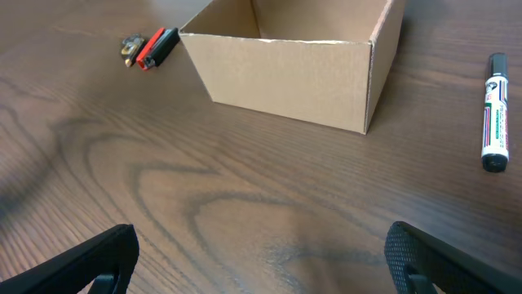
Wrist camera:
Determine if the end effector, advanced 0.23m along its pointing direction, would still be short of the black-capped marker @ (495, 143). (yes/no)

no

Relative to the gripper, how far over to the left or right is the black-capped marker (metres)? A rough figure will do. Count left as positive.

-0.18

